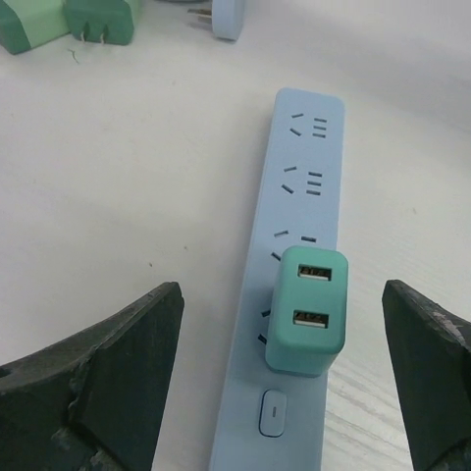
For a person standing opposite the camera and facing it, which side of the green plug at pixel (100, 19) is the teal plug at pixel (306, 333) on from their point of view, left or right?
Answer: left
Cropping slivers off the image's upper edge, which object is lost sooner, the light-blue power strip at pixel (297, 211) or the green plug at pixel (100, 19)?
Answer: the green plug
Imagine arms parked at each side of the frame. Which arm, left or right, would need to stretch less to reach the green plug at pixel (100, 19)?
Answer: left
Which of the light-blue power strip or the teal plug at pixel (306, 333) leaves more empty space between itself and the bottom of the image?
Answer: the light-blue power strip
